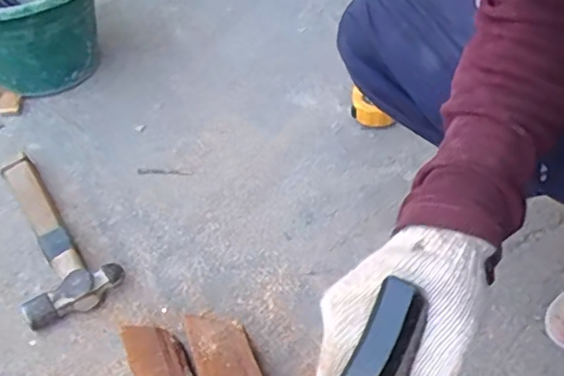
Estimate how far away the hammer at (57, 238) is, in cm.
74.7
